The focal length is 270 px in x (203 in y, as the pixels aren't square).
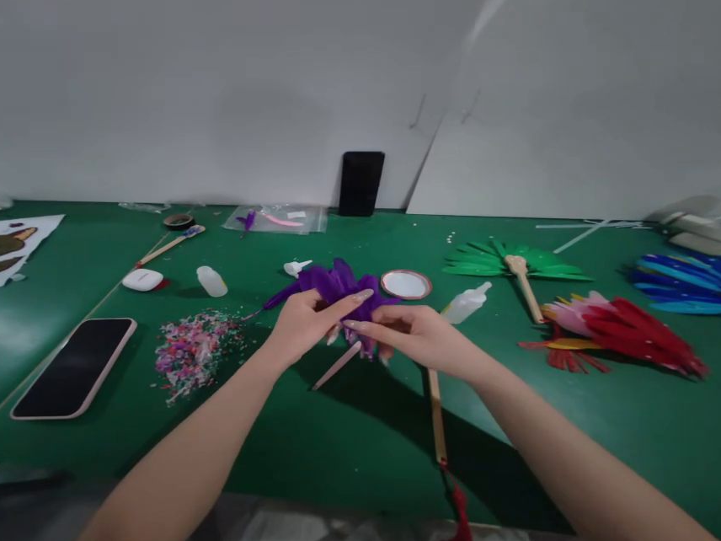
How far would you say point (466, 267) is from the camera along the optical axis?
0.49 m

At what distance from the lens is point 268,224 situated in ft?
1.74

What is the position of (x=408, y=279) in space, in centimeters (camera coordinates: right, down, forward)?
(7.1, 1.8, 43.9)

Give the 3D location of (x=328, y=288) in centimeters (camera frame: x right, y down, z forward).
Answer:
(-3.3, 2.3, 26.1)

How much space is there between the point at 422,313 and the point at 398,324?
32mm

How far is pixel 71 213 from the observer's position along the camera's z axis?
50.5cm

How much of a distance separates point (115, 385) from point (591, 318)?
0.58 m

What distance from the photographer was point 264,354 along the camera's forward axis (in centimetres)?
22.9

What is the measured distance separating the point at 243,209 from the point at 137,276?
302 millimetres

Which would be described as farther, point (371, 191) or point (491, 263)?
point (371, 191)

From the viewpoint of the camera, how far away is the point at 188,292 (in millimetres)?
374

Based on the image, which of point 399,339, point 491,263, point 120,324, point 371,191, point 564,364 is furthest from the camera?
point 371,191

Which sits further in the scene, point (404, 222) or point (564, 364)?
point (404, 222)

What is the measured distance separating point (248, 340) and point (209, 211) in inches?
17.49

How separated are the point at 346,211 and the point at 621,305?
0.46 meters

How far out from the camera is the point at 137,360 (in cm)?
28.2

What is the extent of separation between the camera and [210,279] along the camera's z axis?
1.140ft

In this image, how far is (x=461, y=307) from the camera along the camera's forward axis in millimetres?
350

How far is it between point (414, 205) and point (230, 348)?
1.703ft

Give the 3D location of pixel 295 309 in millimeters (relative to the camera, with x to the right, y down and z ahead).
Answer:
(-63, 49, 246)

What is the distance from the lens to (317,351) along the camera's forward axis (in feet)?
1.05

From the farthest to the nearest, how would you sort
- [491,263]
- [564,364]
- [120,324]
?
[491,263]
[564,364]
[120,324]
